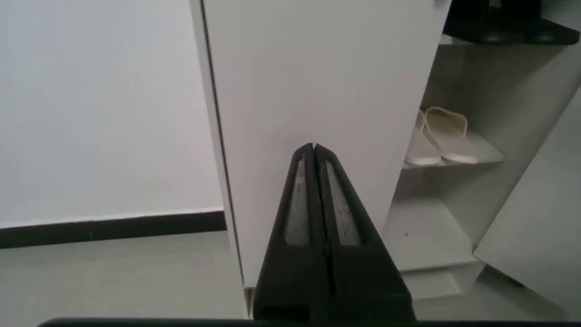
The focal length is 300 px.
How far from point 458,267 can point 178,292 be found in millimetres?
634

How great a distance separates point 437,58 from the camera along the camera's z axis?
0.604 m

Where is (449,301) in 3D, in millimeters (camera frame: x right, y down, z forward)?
(364, 307, 677)

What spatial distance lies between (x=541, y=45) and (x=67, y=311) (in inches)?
39.37

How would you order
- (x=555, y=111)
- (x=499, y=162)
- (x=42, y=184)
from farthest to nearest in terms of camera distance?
(x=42, y=184), (x=499, y=162), (x=555, y=111)

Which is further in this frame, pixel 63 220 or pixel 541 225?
pixel 63 220

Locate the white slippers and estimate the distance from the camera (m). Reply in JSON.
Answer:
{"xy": [443, 136], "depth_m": 0.534}

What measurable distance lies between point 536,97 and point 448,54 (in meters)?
0.204

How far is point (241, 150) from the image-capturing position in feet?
1.114

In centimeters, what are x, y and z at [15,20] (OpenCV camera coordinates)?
(-43.6, -23.2, 47.3)

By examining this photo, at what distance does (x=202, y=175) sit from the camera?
694 millimetres

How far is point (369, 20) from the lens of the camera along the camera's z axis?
0.279 m

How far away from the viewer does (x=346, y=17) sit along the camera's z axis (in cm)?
27.5

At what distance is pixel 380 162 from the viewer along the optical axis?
0.390 m

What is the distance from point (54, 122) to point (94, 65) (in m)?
0.155

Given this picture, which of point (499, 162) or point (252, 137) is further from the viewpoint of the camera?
point (499, 162)

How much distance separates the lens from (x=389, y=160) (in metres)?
0.391

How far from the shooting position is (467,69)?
601 millimetres
